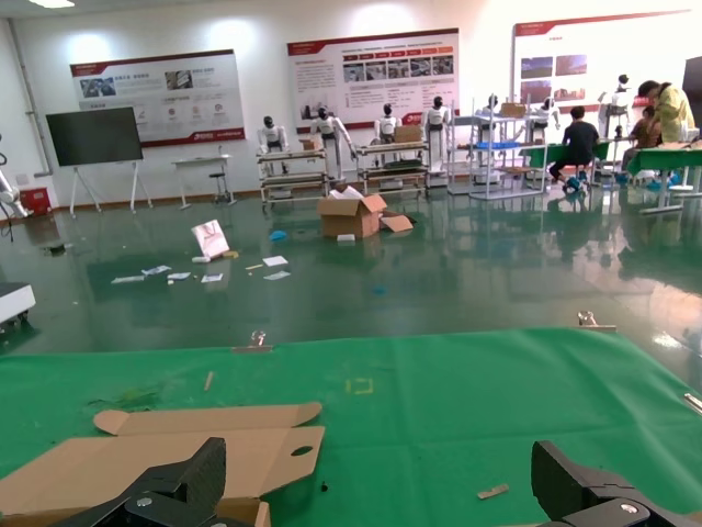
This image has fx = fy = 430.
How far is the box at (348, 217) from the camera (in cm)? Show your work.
Real size ≈ 58.7 cm
Endpoints: (322, 219), (379, 216)
Size in the image = sqrt((379 - 322)^2 + (219 - 216)^2) = 57 px
Depth = focal length * real size / size in the image = 430 * 58.7 / 57 = 442.8 cm
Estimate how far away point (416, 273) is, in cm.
354.7
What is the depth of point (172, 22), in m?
6.32
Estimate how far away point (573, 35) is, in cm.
625.4
